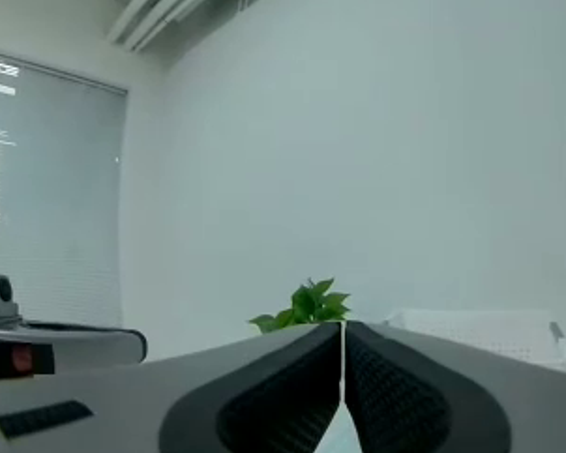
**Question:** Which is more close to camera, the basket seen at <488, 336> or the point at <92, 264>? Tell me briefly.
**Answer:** Should be the basket seen at <488, 336>.

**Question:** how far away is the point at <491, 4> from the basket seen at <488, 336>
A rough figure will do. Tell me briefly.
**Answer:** About 108cm apart.

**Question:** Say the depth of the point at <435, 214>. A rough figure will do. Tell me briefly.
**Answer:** Approximately 85cm.

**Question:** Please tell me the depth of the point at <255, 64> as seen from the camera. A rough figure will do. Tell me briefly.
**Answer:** Estimated at 146cm.

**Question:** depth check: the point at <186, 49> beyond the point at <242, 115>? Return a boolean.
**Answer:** true

